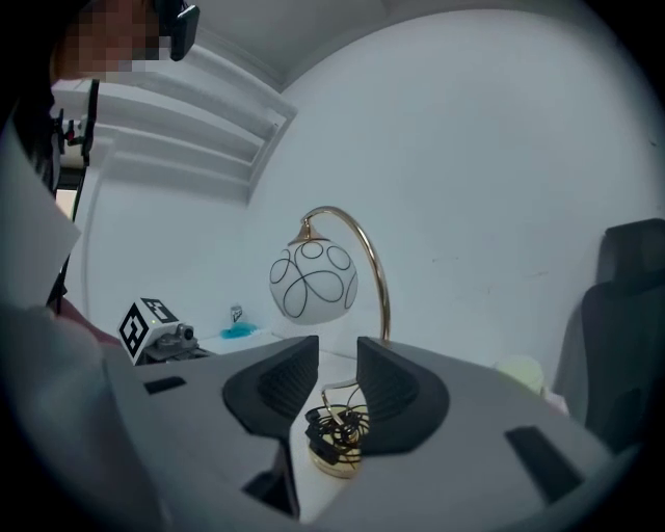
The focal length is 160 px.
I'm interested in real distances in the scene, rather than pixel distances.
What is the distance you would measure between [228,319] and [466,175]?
1.293m

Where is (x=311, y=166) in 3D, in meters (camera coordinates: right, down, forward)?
(-0.106, -0.427, 0.637)

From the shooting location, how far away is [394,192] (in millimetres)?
434

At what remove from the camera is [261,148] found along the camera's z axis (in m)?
0.945

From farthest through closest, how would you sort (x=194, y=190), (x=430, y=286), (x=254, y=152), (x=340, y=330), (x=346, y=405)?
(x=254, y=152), (x=194, y=190), (x=340, y=330), (x=430, y=286), (x=346, y=405)

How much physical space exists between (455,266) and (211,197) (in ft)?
4.131

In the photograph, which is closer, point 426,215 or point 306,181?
point 426,215

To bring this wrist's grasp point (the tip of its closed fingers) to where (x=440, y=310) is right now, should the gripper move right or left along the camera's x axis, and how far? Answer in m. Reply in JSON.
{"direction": "right", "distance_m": 0.283}

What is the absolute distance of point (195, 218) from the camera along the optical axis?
0.739 metres

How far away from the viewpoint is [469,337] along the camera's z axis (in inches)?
12.06

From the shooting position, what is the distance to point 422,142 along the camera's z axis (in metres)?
0.374

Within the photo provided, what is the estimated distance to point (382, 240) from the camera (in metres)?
0.457

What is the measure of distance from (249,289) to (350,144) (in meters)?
0.966

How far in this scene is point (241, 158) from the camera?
3.097ft

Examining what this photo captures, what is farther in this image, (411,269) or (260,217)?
(260,217)

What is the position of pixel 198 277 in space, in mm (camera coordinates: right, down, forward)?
(-796, 95, 749)

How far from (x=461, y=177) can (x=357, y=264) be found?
0.398 meters

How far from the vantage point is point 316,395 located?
0.328 metres

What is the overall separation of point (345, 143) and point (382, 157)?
18.9 centimetres

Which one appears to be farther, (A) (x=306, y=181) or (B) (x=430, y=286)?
(A) (x=306, y=181)

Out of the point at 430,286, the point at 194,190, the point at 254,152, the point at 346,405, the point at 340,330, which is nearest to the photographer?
the point at 346,405

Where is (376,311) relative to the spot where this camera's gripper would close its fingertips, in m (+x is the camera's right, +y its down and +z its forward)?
(0.136, 0.100, 0.357)

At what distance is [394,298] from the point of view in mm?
433

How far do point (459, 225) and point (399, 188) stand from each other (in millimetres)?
201

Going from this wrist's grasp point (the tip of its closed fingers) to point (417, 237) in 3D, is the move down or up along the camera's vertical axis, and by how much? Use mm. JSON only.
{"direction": "up", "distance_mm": 120}

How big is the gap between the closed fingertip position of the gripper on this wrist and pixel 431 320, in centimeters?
38.8

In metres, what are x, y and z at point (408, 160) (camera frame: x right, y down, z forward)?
(0.226, -0.309, 0.404)
